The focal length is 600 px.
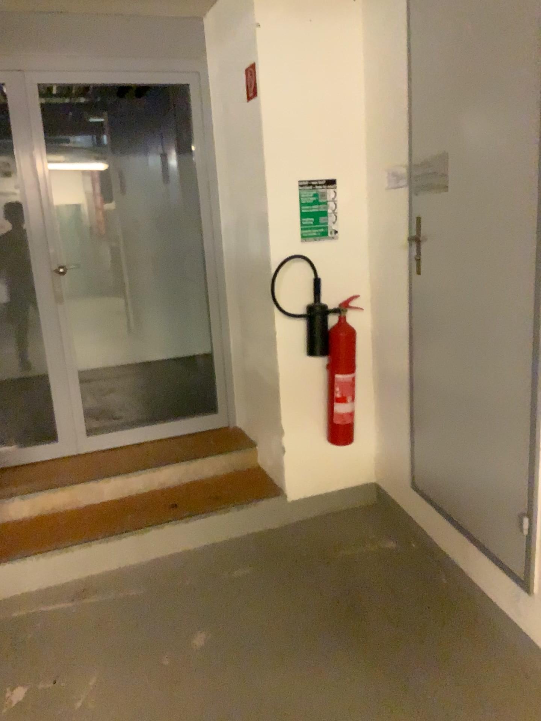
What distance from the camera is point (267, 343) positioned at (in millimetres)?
3098

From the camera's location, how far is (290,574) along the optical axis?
2.65 meters

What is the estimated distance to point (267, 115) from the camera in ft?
8.89

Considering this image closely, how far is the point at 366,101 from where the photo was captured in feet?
9.04

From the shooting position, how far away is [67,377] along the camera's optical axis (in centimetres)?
336

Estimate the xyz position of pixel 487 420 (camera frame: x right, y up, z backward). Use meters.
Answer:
(0.75, -0.23, -2.07)

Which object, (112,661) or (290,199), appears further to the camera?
(290,199)

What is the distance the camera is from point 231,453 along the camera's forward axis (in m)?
3.46

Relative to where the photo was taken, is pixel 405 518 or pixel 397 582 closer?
pixel 397 582

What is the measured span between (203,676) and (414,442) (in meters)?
1.30

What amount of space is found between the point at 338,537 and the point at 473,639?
2.81 ft

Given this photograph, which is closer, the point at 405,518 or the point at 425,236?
the point at 425,236

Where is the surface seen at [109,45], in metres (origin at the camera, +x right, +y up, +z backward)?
(-0.82, 1.58, -3.11)

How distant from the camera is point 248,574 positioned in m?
2.67

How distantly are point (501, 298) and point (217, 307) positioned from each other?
76.4 inches

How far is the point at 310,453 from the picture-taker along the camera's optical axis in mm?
3098

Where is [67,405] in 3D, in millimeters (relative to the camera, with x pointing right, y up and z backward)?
(-1127, -296, -3381)

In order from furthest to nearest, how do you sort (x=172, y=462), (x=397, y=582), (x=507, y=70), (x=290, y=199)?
1. (x=172, y=462)
2. (x=290, y=199)
3. (x=397, y=582)
4. (x=507, y=70)

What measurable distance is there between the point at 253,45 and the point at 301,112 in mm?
353

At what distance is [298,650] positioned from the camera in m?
2.19

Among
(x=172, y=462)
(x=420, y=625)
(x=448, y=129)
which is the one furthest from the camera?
(x=172, y=462)

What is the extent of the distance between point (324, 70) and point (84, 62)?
1249 mm

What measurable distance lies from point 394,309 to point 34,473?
6.72ft
